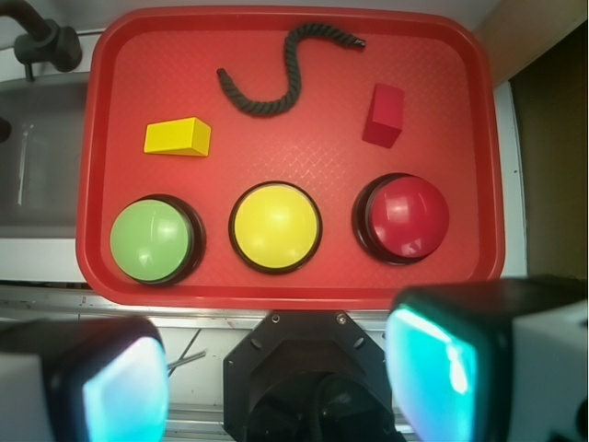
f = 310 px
### How wide is the yellow button at pixel (275,226) where the fingers would close on it? In cm, please.
7.9 centimetres

### Estimate how far the yellow button at pixel (275,226) lies from the red button at pixel (408,216) in the physical scene. In cm, please.
11.8 centimetres

### Tell me the distance between the green button at pixel (151,242) and the small red wedge at pixel (383,114). In cm, please.
24.3 centimetres

### Please report the distance between the lens and the red button at pixel (408,216). In cm, please.
26.7 centimetres

